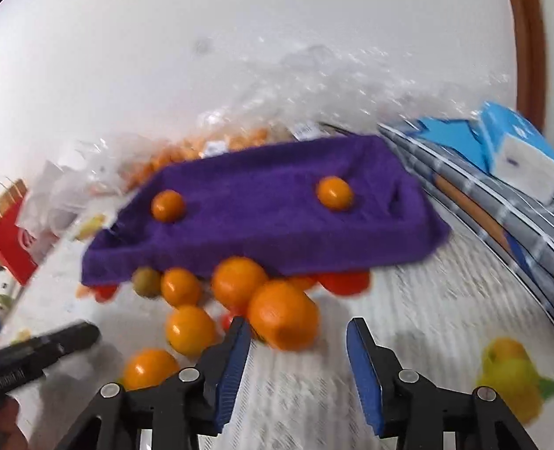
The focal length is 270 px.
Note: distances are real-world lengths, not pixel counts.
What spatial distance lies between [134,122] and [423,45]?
633 mm

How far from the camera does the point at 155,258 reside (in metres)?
0.23

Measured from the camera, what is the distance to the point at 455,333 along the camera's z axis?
136 mm

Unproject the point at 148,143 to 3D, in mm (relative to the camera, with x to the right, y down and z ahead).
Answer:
(-245, -159, 460)

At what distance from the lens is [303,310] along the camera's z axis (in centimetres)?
14.5

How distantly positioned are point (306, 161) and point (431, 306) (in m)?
0.25

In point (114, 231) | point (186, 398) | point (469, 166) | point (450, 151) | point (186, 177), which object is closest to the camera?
point (186, 398)

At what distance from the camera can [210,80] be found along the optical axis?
0.48 metres

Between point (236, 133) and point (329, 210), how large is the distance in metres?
0.27

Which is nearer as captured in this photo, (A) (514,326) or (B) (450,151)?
(A) (514,326)

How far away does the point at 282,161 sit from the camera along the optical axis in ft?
1.20

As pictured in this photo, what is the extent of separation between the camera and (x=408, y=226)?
7.01 inches

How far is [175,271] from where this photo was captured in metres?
0.20

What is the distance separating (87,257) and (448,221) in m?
0.38

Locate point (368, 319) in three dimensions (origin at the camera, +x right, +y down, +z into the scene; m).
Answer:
(0.060, 0.062, 0.165)

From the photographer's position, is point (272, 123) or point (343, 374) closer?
point (343, 374)

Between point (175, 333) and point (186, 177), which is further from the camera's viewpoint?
point (186, 177)

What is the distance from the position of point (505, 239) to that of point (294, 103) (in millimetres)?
392

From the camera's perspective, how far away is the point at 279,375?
14.6 centimetres

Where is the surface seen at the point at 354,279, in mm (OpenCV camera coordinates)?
(58, 40, 195)

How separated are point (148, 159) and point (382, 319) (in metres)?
0.47

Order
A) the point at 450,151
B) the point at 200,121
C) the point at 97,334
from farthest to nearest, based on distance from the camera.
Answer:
the point at 200,121, the point at 450,151, the point at 97,334

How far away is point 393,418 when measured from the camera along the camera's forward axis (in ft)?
0.18
